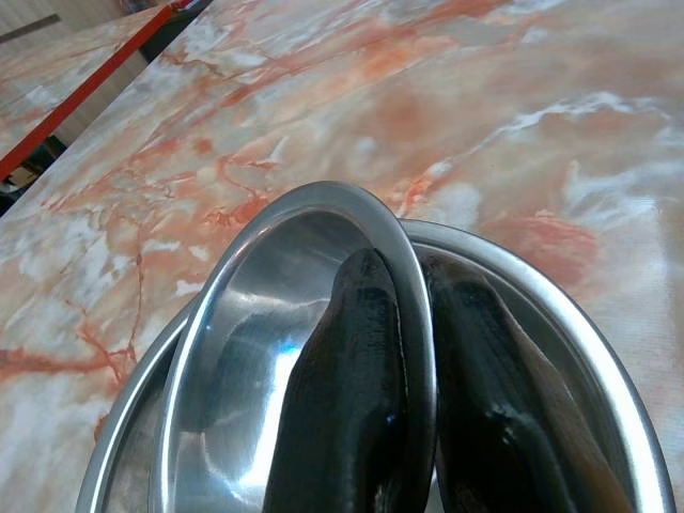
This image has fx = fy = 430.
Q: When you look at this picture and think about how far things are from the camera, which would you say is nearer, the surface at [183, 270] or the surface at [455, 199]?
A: The surface at [455, 199].
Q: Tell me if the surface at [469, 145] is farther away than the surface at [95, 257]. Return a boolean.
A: False
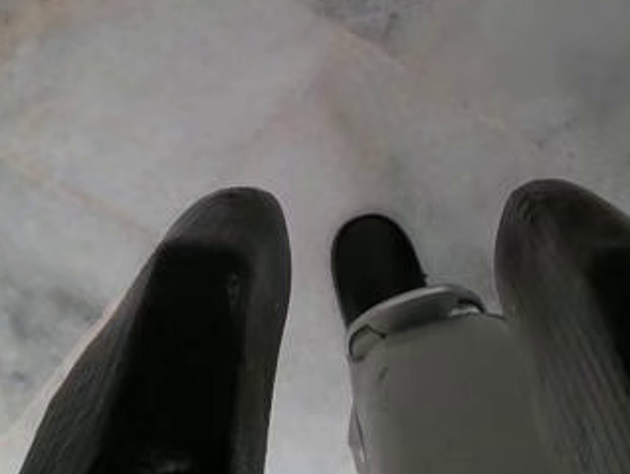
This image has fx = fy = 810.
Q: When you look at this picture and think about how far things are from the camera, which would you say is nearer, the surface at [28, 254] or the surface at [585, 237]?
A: The surface at [585, 237].
